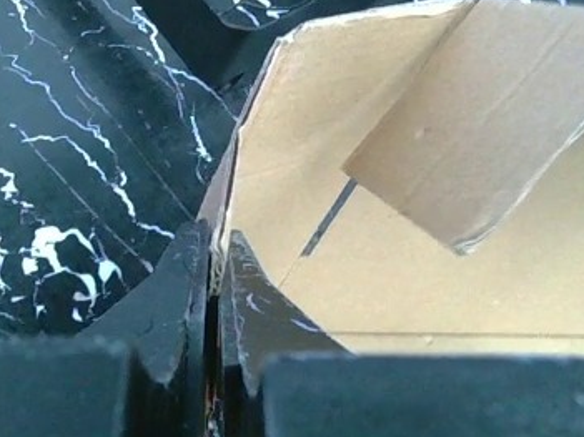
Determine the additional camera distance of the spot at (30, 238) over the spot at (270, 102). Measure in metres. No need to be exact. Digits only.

0.14

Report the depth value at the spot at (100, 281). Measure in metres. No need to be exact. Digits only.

0.29

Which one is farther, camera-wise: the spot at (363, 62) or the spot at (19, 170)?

spot at (19, 170)

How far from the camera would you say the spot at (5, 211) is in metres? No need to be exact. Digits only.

0.28

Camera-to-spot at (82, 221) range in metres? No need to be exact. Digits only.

0.30

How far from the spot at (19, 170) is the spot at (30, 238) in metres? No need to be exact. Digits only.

0.03

